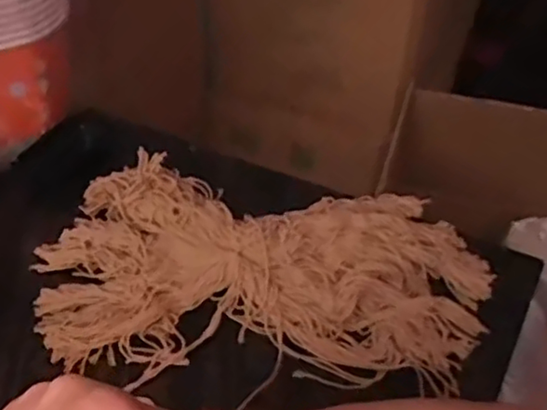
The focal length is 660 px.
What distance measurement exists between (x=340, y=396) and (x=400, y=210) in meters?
0.213

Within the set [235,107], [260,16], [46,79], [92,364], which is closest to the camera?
[92,364]

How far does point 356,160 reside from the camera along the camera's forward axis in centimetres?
157.2

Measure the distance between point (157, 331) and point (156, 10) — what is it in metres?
1.037

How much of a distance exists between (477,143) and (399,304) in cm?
73.4

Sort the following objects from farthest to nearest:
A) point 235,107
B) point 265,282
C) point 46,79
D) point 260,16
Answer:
point 235,107 → point 260,16 → point 46,79 → point 265,282

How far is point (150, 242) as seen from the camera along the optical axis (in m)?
0.589

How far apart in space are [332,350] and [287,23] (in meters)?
0.946

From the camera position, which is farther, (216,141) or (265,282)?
(216,141)

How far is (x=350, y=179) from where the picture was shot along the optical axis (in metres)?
1.614

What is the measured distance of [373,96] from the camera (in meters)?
1.439

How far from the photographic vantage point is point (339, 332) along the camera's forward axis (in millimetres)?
532

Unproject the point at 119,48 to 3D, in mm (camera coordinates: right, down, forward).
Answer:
(-334, -334, 1481)

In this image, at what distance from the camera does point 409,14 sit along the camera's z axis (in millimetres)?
1297

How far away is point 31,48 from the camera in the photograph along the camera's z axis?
2.138 feet

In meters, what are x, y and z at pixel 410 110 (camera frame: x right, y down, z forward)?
(0.234, -0.159, 1.167)

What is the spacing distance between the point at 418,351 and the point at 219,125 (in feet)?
3.704

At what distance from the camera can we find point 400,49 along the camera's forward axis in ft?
4.492

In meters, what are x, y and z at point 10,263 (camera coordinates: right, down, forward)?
(-0.281, 0.063, 0.701)

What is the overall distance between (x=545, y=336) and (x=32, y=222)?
575 millimetres

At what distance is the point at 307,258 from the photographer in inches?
22.62

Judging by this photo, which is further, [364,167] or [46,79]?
[364,167]

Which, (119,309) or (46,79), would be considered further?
(46,79)
